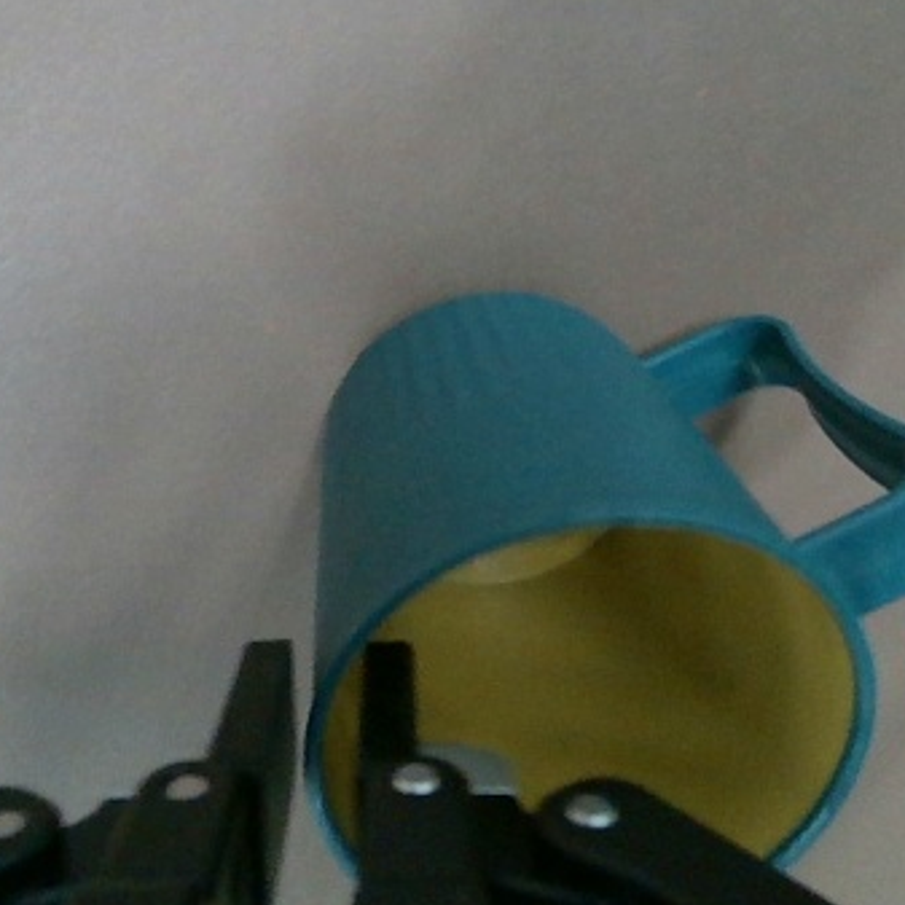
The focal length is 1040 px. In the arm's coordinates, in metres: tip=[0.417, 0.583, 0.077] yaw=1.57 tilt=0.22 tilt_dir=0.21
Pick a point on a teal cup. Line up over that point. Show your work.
Teal cup: pixel (578, 554)
Spot straight below the gripper: (329, 694)
Offset right in the picture ~ 0.054 m
Offset up in the picture ~ -0.017 m (measured in the arm's xy plane; from this camera angle, the point appears above the landing spot)
Picture right, in the arm's axes = (cos(yaw), sin(yaw)) = (cos(1.57), sin(1.57)) = (0.001, 1.000)
Picture up, in the arm's axes = (-sin(yaw), cos(yaw)) = (-1.000, 0.001)
Move = offset right * picture right + offset up * picture up = 0.054 * (0.001, 1.000) + (-0.017) * (-1.000, 0.001) = (0.017, 0.054) m
Target = tip + move = (0.417, 0.583) + (0.017, 0.054) = (0.434, 0.637) m
Distance to move = sqrt(0.017**2 + 0.054**2) = 0.057 m
Lined up already (within 0.02 m)? 0.057 >= 0.02, so no
